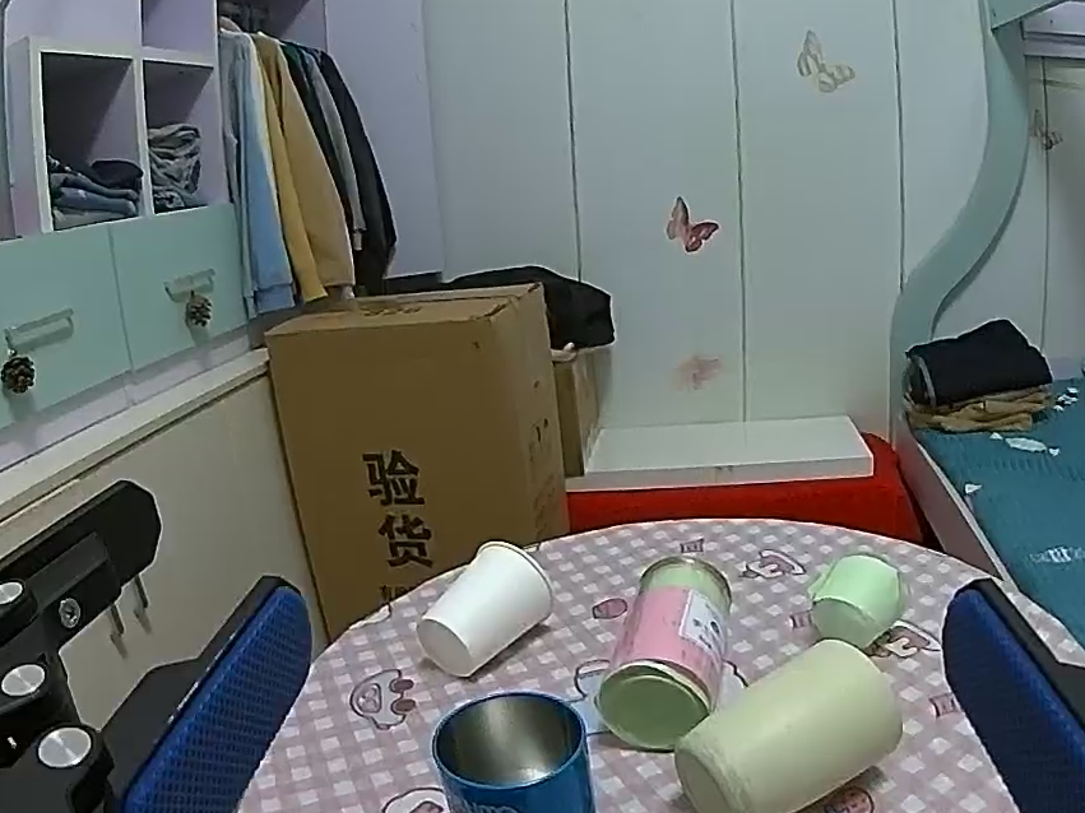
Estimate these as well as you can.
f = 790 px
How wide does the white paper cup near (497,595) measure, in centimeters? About 6.0 cm, judging by the image.
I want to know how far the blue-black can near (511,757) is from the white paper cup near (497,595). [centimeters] Just about 23.3 cm.
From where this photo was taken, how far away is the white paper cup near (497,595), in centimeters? 53.4 cm, roughly.
